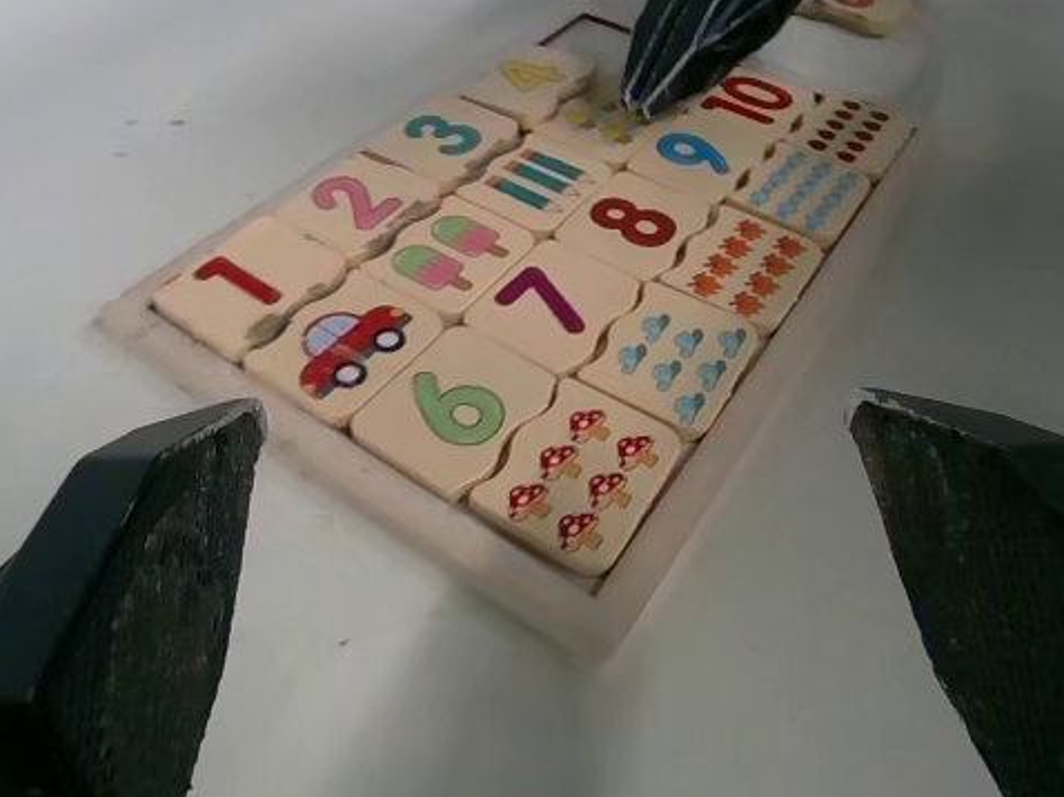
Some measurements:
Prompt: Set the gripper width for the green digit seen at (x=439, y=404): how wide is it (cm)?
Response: 1.7 centimetres

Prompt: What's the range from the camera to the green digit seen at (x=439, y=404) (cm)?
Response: 17.2 centimetres

